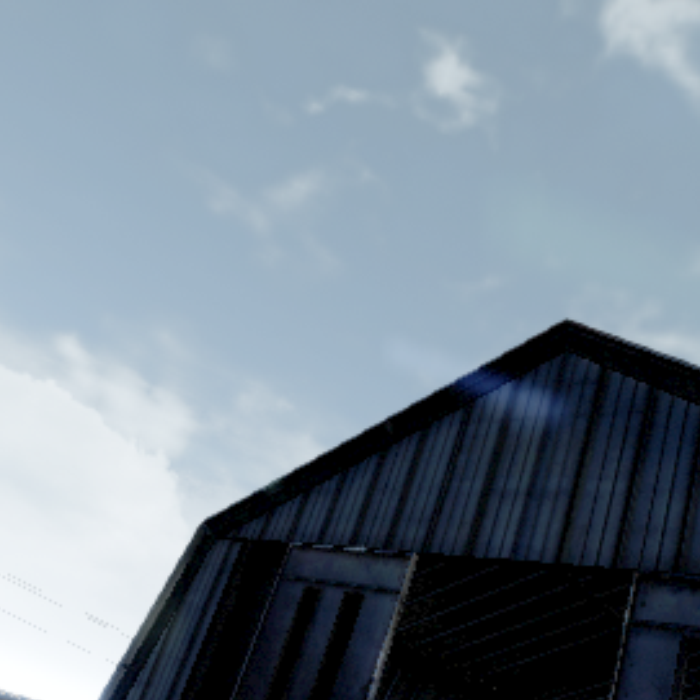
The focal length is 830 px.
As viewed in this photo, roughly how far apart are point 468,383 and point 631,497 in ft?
20.0

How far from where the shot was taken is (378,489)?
22335 millimetres

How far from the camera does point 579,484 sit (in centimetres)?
1830

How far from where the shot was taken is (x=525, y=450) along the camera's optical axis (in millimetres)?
19849

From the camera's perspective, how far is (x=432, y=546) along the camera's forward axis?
65.4 feet

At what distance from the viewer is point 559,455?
19.1 m

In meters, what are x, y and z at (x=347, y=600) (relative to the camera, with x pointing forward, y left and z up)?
(21.35, 0.07, -6.83)

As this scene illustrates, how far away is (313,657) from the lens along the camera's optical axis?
20.1m

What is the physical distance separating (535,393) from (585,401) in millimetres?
1459

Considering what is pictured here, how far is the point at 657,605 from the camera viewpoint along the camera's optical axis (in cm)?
1536

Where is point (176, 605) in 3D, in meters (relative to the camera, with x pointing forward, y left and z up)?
(25.03, 5.42, -8.22)

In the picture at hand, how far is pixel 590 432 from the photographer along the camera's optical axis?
18952mm

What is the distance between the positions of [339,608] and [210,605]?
5472 mm

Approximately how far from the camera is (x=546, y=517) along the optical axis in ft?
60.1

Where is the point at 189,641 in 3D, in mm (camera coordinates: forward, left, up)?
(23727, 4776, -8893)

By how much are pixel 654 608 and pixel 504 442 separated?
235 inches
